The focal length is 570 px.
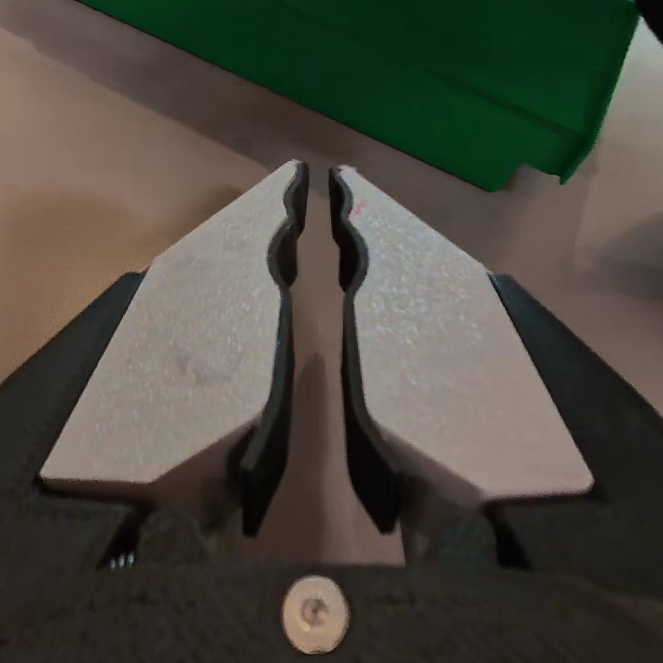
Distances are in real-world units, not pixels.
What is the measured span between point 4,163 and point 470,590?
8.70 inches

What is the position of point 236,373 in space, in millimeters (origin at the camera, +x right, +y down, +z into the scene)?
(-13, 5, 79)

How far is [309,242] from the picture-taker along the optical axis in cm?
21.4

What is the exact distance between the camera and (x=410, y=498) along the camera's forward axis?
0.249 feet

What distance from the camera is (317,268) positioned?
21.0 centimetres

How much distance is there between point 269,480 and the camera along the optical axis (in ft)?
0.263

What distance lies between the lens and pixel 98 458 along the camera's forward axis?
0.070 m

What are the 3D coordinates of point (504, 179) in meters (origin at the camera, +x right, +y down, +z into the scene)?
(0.073, -0.067, 0.235)

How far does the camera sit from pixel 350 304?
9.4 centimetres

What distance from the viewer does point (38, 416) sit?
0.074 metres

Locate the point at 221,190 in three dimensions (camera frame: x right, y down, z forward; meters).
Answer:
(-0.045, -0.058, 0.217)

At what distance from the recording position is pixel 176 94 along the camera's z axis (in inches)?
9.22

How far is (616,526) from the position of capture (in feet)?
0.218
